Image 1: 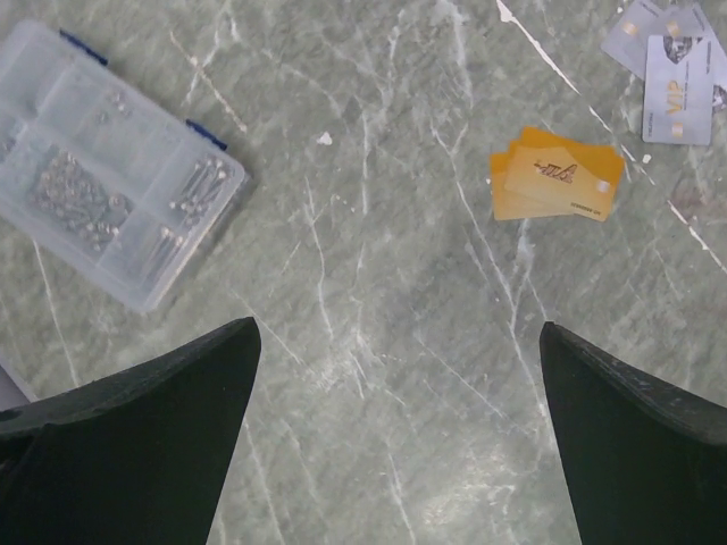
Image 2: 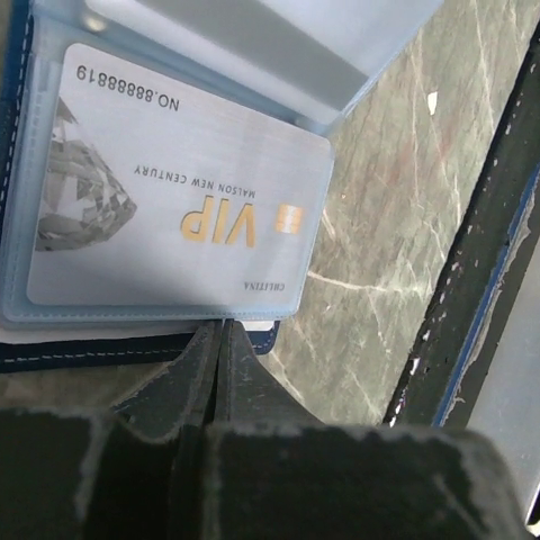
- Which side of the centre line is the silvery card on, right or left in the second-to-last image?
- right
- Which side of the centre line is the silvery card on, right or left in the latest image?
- left
